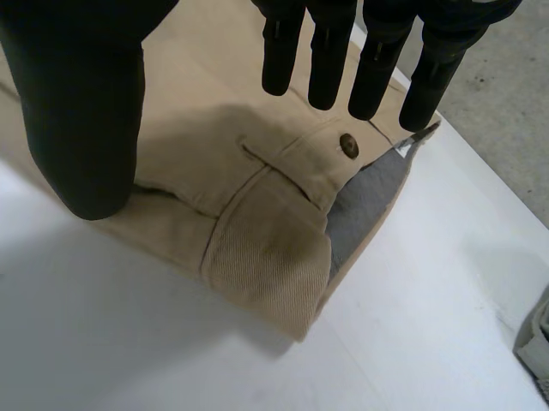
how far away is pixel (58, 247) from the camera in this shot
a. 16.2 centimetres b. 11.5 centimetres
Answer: b
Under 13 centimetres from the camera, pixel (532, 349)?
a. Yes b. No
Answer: b
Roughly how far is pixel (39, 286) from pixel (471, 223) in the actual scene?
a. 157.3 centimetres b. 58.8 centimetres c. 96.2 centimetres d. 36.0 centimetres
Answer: d
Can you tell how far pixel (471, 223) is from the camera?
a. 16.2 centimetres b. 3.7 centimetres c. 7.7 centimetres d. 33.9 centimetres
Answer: d
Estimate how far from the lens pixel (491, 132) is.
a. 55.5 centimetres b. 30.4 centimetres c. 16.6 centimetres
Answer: a
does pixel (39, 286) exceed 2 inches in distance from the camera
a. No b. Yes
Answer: b
